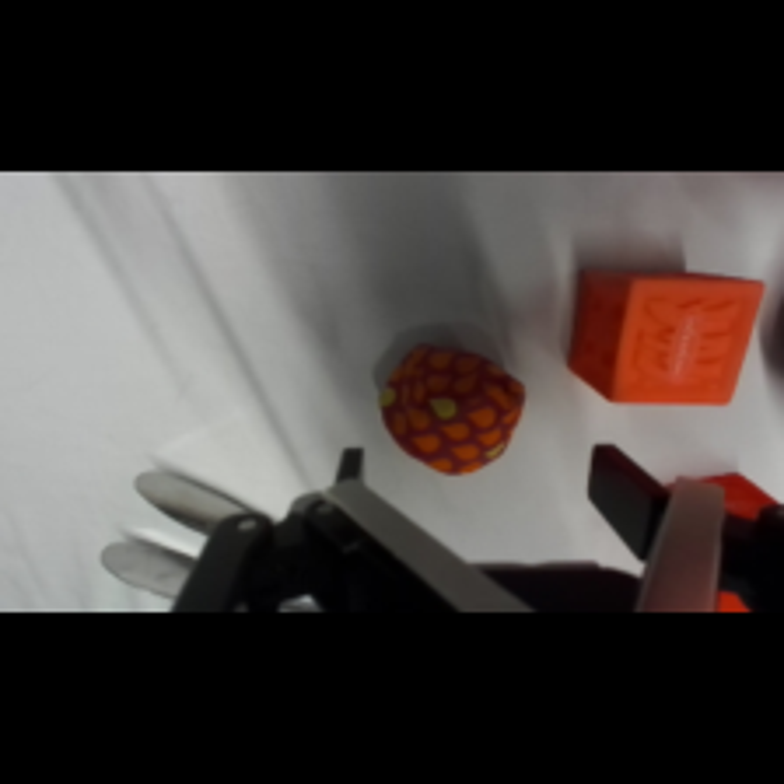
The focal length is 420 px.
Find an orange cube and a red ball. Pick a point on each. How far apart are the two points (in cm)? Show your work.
Orange cube: at (663, 337), depth ≈ 18.7 cm
Red ball: at (456, 407), depth ≈ 20.0 cm
Offset across the image ≈ 9.5 cm
Depth offset = 20.0 - 18.7 = 1.3 cm
Total distance = √(offset across the image² + depth offset²) = √(9.5² + 1.3²) = 9.6 cm
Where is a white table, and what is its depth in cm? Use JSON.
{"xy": [229, 299], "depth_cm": 22.7}
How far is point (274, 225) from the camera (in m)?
0.214
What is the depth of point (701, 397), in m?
0.195
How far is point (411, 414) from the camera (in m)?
0.204
